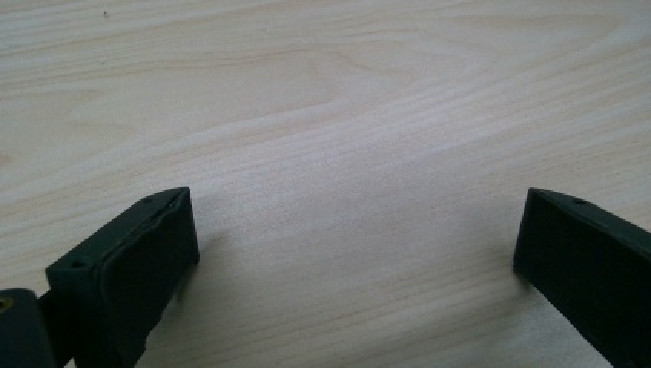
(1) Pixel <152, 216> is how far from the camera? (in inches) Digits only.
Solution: 2.8
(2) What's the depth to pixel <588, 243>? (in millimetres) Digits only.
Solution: 66
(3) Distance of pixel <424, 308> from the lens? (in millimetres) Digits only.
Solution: 92
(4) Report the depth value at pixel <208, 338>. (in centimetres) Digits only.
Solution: 8.9
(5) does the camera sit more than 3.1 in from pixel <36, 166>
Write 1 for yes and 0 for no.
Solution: 1
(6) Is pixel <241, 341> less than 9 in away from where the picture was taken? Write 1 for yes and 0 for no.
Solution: 1
